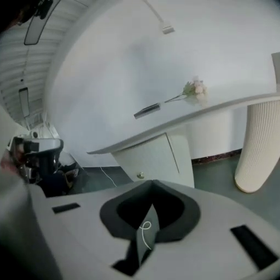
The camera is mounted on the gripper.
What depth does the camera see the point at (176,67) at, in millimetres?
=> About 464 millimetres.
Give me the range from the camera to the point at (104,140). Answer in millimetres.
=> The point at (104,140) sits about 1174 millimetres away.
Is the point at (196,116) or is the point at (217,176) the farther one from the camera?
=> The point at (217,176), by depth.
How far does the point at (223,163) lie from the point of view of this shot, in millimetres?
=> Estimated at 619 millimetres.
How much distance separates the camera from the point at (189,114), in millimetres?
=> 139 millimetres or so.
Give the depth of the point at (176,119) relative to the camera. Answer in millimetres.
=> I'd estimate 147 millimetres.
